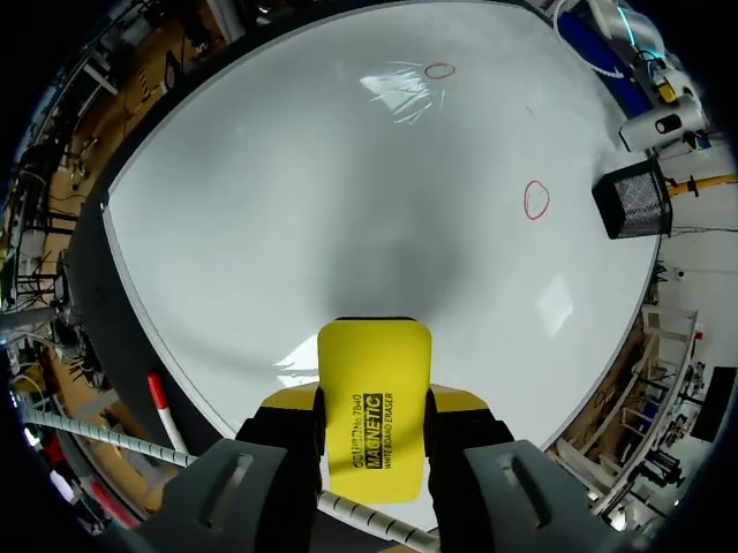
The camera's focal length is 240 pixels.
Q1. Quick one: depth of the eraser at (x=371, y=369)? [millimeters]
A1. 89 mm

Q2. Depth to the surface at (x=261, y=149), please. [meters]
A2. 0.157 m

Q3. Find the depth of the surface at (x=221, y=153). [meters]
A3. 0.154 m

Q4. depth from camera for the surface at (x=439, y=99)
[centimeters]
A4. 16.9 cm

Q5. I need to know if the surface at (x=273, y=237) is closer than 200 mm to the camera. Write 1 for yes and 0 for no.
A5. 1

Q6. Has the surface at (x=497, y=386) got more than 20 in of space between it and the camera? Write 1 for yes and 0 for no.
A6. 0

